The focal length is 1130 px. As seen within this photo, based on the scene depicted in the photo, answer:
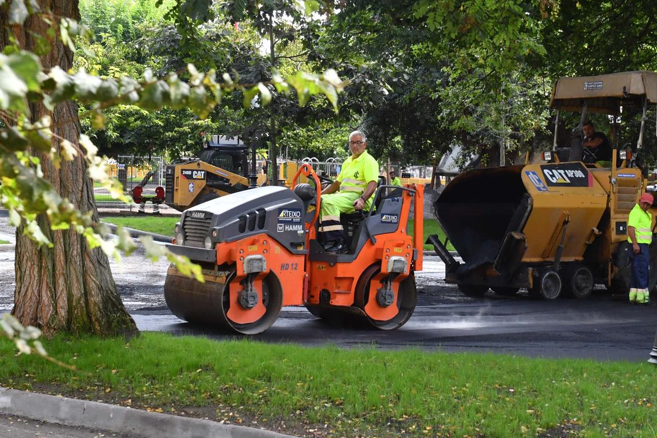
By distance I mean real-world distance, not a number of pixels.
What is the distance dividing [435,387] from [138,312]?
5.98 m

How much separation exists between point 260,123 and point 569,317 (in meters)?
20.3

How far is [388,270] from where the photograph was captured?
1223cm

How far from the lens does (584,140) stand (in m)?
16.9

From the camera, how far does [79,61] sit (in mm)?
20577

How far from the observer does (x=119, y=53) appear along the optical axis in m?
43.6

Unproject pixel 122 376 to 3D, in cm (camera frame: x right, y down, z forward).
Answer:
(-155, 119, 872)

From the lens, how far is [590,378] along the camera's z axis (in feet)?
28.3

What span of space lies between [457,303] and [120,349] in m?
6.87

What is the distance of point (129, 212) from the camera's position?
3750 cm

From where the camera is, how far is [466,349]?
11079 millimetres

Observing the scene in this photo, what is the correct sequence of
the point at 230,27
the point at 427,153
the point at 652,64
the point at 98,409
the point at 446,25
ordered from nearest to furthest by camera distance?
the point at 98,409, the point at 446,25, the point at 652,64, the point at 230,27, the point at 427,153

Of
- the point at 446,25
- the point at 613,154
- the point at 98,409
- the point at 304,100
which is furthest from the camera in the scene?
the point at 613,154

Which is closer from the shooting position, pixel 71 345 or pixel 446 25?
pixel 71 345

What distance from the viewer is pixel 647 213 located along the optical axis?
1529 cm

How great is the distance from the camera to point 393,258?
40.1 feet

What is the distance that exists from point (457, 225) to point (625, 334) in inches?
179

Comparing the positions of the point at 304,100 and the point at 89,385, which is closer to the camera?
the point at 304,100

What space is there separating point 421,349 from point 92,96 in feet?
25.6

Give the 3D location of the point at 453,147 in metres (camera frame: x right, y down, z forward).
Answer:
(4.18, -2.40, 37.69)

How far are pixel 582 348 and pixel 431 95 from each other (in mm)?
19901

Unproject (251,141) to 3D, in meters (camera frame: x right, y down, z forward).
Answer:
(-2.45, -2.49, 36.36)
